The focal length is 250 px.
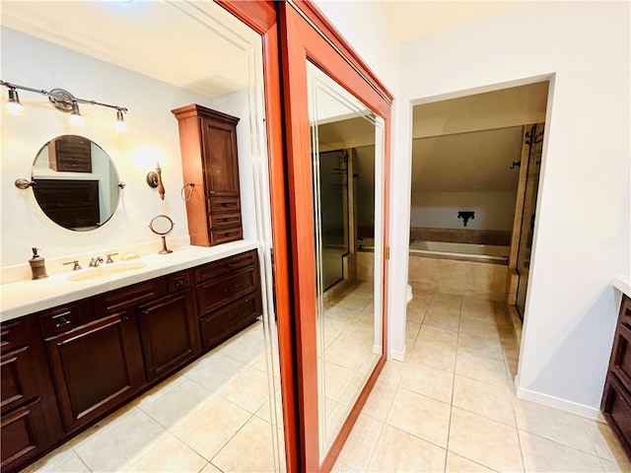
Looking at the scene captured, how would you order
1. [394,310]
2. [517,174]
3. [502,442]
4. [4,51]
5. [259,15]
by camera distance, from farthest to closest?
[517,174] > [394,310] > [502,442] > [4,51] > [259,15]

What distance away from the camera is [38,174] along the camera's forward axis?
1.22m

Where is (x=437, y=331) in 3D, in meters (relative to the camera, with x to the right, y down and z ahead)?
(1.22, 0.96, 2.48)

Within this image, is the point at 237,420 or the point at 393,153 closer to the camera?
the point at 237,420

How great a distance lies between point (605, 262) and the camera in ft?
4.56

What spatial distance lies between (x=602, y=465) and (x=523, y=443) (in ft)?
1.08

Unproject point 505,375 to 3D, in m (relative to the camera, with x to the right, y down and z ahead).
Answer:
(1.44, 1.06, 1.87)

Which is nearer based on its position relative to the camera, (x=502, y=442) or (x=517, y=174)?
(x=502, y=442)

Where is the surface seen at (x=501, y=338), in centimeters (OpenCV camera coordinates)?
(176, 96, 233)

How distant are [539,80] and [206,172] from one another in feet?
6.55

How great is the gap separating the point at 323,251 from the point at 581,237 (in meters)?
1.48

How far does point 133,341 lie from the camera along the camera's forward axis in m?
1.48

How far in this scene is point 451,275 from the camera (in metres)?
3.27

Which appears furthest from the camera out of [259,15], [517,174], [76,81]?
[517,174]

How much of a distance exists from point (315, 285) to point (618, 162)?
1724mm

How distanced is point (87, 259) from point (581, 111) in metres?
2.81

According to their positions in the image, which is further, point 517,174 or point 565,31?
point 517,174

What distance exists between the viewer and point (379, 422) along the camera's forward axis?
5.06 ft

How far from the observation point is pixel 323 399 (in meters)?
1.27

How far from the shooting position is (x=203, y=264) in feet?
4.86

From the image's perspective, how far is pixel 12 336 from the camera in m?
1.00

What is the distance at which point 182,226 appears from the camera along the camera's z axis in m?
1.30

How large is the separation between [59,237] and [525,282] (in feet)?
12.7
